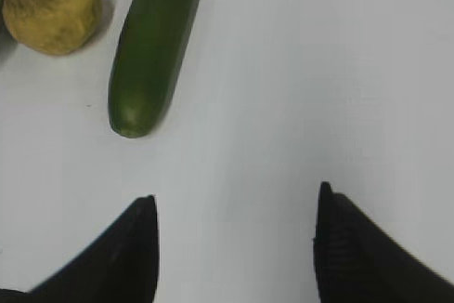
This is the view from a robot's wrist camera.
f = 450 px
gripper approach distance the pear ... 9.9 inches.
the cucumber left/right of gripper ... Left.
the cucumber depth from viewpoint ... 14.2 inches.
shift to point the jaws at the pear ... Left: 5.2 inches and up: 0.8 inches.
